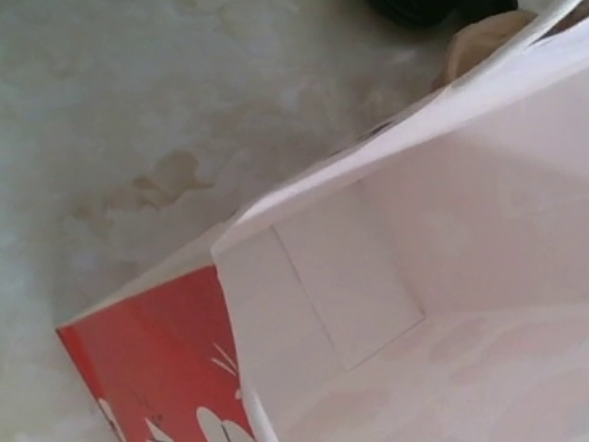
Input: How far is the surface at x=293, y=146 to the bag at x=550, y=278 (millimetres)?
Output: approximately 180 millimetres
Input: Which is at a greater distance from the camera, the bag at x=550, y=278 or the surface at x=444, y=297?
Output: the surface at x=444, y=297
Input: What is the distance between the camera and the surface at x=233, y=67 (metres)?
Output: approximately 0.398 metres
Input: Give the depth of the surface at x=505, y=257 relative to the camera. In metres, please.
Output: approximately 0.342 metres
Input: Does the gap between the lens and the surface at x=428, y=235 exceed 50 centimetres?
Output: nope
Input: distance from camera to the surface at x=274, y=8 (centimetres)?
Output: approximately 41.8 centimetres
